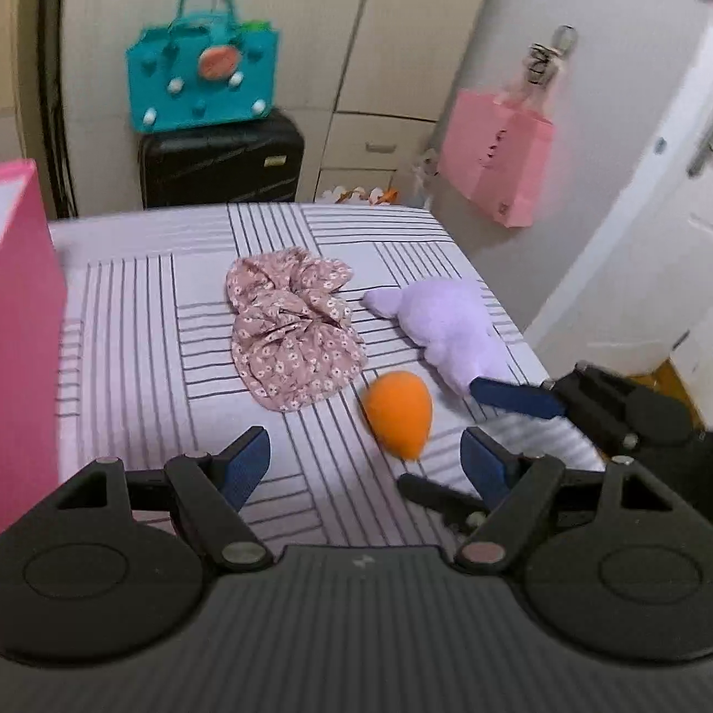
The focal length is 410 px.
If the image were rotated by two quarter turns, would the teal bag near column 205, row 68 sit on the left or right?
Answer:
right
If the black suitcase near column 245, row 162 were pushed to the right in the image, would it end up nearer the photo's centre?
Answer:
yes
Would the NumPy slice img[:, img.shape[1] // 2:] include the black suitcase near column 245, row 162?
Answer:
no
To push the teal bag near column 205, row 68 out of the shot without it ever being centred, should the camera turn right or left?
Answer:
right
